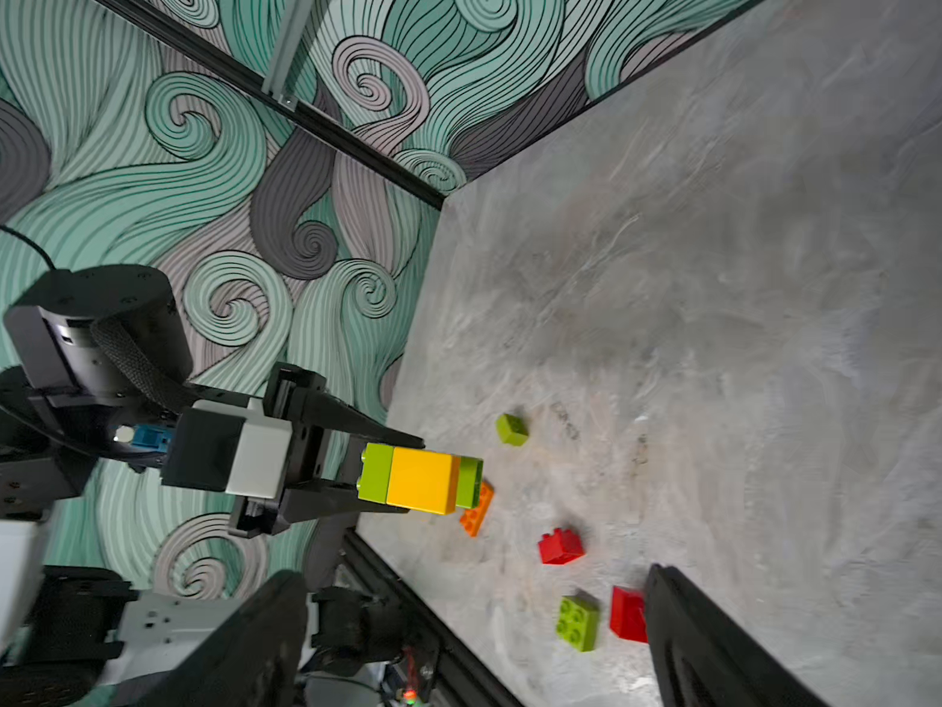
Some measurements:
> Give the end-effector-frame move to the small lime green brick @ (x=578, y=621), all three parts. In cm, please.
Move the gripper 9.9 centimetres to the right, 27.8 centimetres down and 16.9 centimetres forward.
> how much do we shift the wrist sideways to center the fingers on the yellow brick @ (x=425, y=473)
In cm, please.
Should be 2.6 centimetres to the left.
> distance from camera to the yellow brick @ (x=425, y=473) (cm)?
Roughly 24.5 centimetres.
